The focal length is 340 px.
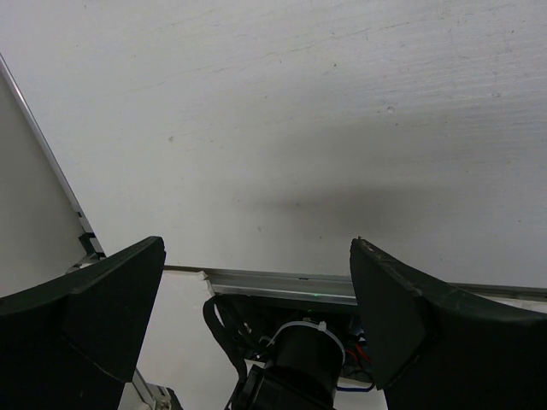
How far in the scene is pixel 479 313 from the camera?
65mm

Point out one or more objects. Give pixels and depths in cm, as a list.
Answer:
- aluminium rail (281, 283): 31.5 cm

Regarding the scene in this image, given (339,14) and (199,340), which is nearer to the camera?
(339,14)

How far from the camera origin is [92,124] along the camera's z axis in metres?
0.302

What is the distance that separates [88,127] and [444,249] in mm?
315

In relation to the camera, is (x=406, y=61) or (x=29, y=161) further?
(x=29, y=161)

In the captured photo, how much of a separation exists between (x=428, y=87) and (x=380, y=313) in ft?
0.474

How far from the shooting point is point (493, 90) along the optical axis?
180 millimetres

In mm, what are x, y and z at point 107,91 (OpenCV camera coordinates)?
(-133, -97, 277)

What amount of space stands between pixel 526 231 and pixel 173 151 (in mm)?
261

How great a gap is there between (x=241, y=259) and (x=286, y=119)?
14.3 cm

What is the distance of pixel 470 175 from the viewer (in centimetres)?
20.5

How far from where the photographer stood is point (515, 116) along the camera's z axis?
182 millimetres

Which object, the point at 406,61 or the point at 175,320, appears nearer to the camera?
the point at 406,61

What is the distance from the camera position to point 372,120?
211 millimetres

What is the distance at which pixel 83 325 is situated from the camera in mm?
87

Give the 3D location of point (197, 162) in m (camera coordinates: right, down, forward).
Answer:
(-0.058, -0.038, 0.279)

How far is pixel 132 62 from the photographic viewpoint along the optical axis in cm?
25.5
